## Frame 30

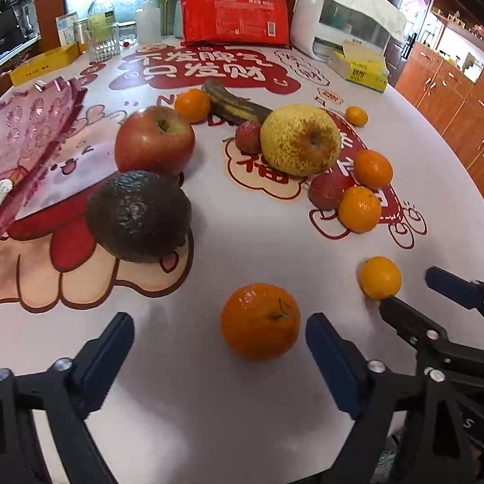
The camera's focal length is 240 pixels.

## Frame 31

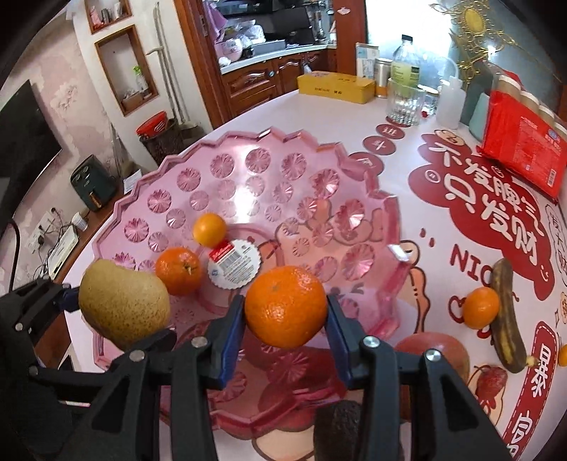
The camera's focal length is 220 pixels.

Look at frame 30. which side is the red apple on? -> left
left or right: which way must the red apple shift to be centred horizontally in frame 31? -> left
